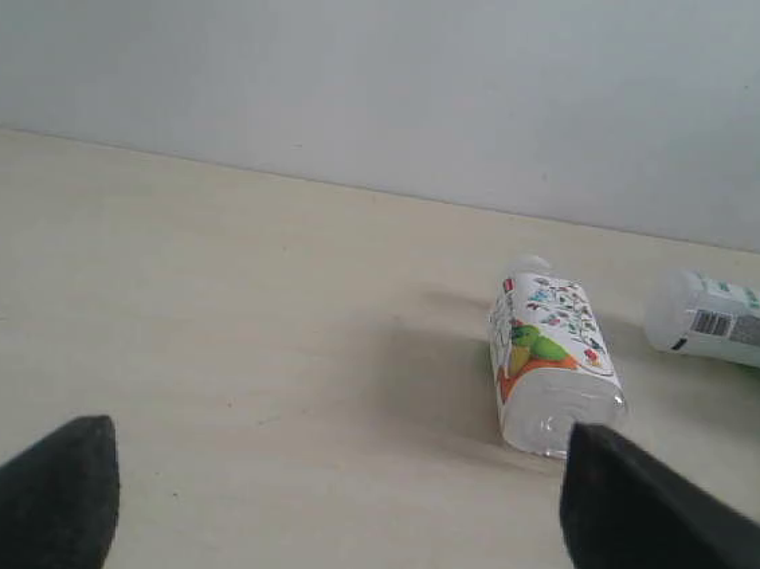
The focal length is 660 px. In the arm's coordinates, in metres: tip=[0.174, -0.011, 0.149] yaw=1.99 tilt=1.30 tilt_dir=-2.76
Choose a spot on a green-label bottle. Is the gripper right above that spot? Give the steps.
Green-label bottle: at (719, 320)
Spot straight below the gripper: below the picture
Error right in the picture ~ 0.292 m
Error up in the picture ~ 0.295 m
Picture right, in the arm's axes = (cos(yaw), sin(yaw)) = (cos(1.99), sin(1.99)) = (-0.407, 0.913)
Picture up, in the arm's axes = (-sin(yaw), cos(yaw)) = (-0.913, -0.407)
Move = error right * picture right + error up * picture up = 0.292 * (-0.407, 0.913) + 0.295 * (-0.913, -0.407) = (-0.388, 0.147) m
Goal = tip + move = (0.174, -0.011) + (-0.388, 0.147) = (-0.214, 0.136) m
Length of the move = sqrt((-0.388)**2 + 0.147**2) = 0.415 m
Lined up (within 0.02 m)? 0.415 >= 0.02, so no
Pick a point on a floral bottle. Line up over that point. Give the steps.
Floral bottle: at (549, 365)
Spot straight below the gripper: below the picture
Error right in the picture ~ 0.132 m
Error up in the picture ~ 0.191 m
Picture right, in the arm's axes = (cos(yaw), sin(yaw)) = (cos(1.99), sin(1.99)) = (-0.407, 0.913)
Picture up, in the arm's axes = (-sin(yaw), cos(yaw)) = (-0.913, -0.407)
Move = error right * picture right + error up * picture up = 0.132 * (-0.407, 0.913) + 0.191 * (-0.913, -0.407) = (-0.228, 0.043) m
Goal = tip + move = (0.174, -0.011) + (-0.228, 0.043) = (-0.054, 0.032) m
Length of the move = sqrt((-0.228)**2 + 0.043**2) = 0.232 m
Already lined up (within 0.02 m)? 0.232 >= 0.02, so no
